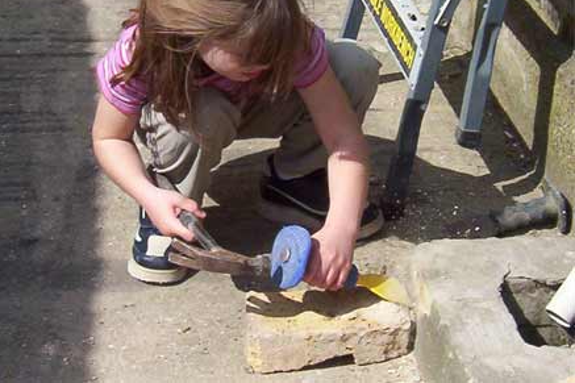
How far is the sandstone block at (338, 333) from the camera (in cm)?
282.6
